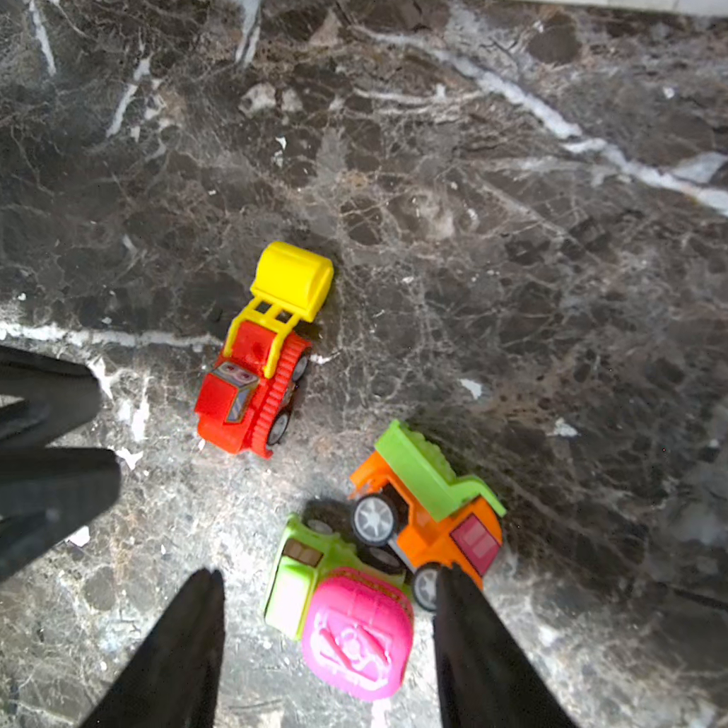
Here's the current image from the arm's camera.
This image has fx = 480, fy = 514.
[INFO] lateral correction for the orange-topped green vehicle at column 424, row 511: Right
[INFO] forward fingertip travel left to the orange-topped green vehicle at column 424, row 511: 1.4 inches
